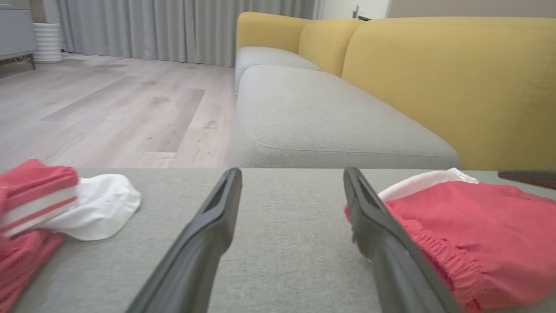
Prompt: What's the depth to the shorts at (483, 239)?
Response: Roughly 19 centimeters from the viewpoint.

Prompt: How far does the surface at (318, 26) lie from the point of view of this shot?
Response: 203 centimeters.

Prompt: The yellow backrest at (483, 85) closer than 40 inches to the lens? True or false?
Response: True

